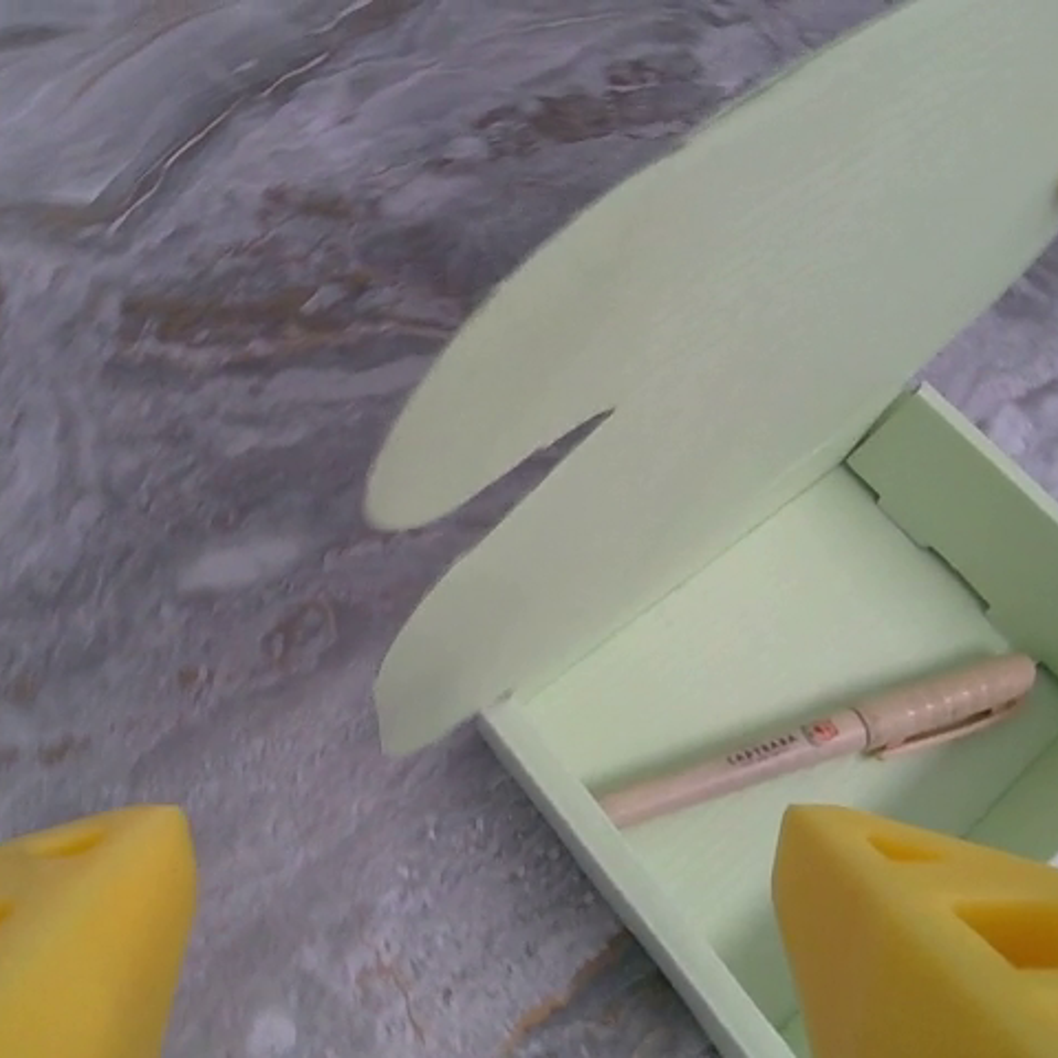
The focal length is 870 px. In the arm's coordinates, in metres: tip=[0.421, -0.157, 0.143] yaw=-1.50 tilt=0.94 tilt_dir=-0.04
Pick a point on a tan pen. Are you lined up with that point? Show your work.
Tan pen: at (933, 710)
Going straight down, the gripper lands at: (404, 927)
Gap right in the picture ≈ 0.142 m
Gap up in the picture ≈ 0.055 m
Picture right, in the arm's axes = (cos(yaw), sin(yaw)) = (cos(-1.50), sin(-1.50)) = (0.071, -0.997)
Picture up, in the arm's axes = (-sin(yaw), cos(yaw)) = (0.997, 0.071)
Move = gap right × picture right + gap up × picture up = 0.142 × (0.071, -0.997) + 0.055 × (0.997, 0.071) = (0.065, -0.138) m
Goal = tip + move = (0.421, -0.157) + (0.065, -0.138) = (0.486, -0.295) m
Distance to move = √(0.065² + (-0.138)²) = 0.153 m
Lined up (within 0.02 m)? 0.153 ≥ 0.02, so no
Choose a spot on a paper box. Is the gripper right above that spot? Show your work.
Paper box: at (776, 538)
Going straight down, the gripper lands at: (404, 927)
Gap right in the picture ≈ 0.109 m
Gap up in the picture ≈ 0.110 m
Picture right, in the arm's axes = (cos(yaw), sin(yaw)) = (cos(-1.50), sin(-1.50)) = (0.071, -0.997)
Picture up, in the arm's axes = (-sin(yaw), cos(yaw)) = (0.997, 0.071)
Move = gap right × picture right + gap up × picture up = 0.109 × (0.071, -0.997) + 0.110 × (0.997, 0.071) = (0.117, -0.101) m
Goal = tip + move = (0.421, -0.157) + (0.117, -0.101) = (0.538, -0.258) m
Distance to move = √(0.117² + (-0.101)²) = 0.155 m
Lined up (within 0.02 m)? 0.155 ≥ 0.02, so no
